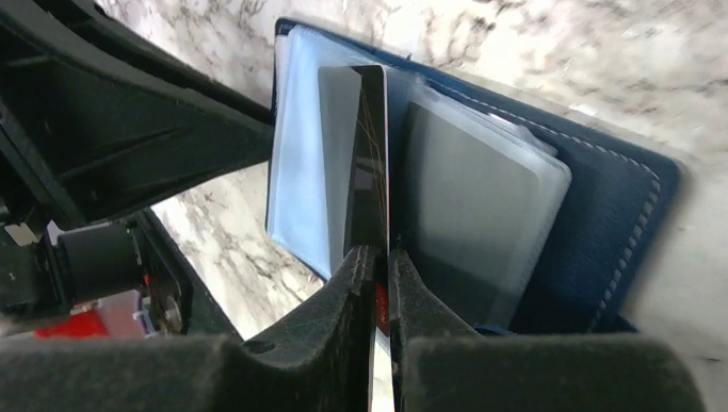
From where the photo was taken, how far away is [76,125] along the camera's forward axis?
0.170 metres

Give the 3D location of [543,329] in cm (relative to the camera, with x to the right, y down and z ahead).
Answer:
(5.0, 3.4, 12.5)

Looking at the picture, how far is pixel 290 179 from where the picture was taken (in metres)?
0.194

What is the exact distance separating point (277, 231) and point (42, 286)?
0.845 ft

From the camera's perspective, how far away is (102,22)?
179 millimetres

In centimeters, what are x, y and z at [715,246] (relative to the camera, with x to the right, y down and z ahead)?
(7.4, 0.9, 9.1)

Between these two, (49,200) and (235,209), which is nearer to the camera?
(49,200)

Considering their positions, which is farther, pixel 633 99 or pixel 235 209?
pixel 235 209

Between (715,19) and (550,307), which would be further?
(550,307)

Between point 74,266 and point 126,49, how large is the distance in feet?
0.891

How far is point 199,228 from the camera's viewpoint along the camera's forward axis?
0.331 meters

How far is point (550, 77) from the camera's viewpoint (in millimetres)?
112

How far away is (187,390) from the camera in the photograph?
32 mm

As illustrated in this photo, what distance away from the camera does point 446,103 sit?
13.2cm

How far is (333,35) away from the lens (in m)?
0.175

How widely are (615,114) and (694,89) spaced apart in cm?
1.6

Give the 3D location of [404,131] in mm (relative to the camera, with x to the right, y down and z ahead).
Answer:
(13, -24, 146)

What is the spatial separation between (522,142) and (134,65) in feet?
0.500

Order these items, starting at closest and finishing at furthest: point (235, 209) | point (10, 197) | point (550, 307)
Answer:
point (550, 307) < point (10, 197) < point (235, 209)

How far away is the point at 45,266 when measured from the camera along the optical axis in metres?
0.375

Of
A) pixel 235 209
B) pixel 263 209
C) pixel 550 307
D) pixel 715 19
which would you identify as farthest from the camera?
pixel 235 209

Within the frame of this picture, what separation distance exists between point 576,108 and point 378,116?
0.057 meters
